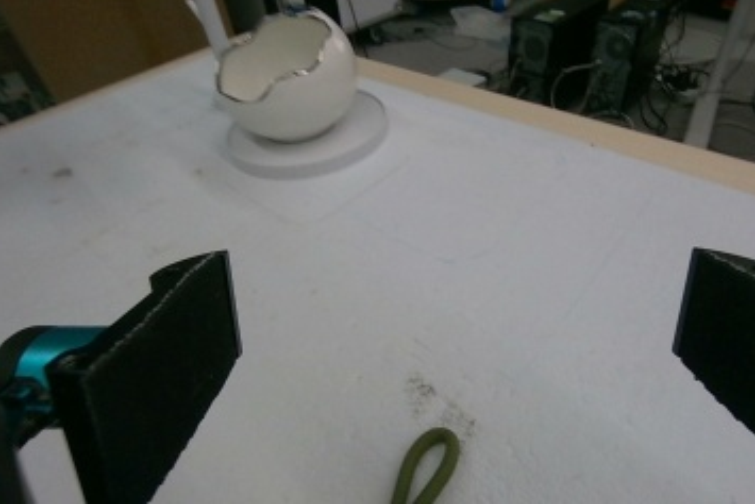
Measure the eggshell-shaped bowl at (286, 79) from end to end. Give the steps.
True size: about 12.4 cm
Opposite edges: (237, 121), (346, 36)
Apparent size = sqrt((346 - 237)^2 + (121 - 36)^2) = 138 px
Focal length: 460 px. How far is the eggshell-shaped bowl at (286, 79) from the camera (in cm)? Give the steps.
Depth = focal length * true size / apparent size = 460 * 12.4 / 138 = 41.3 cm
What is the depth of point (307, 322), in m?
0.299
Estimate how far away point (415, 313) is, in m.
0.295
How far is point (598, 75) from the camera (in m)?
1.634
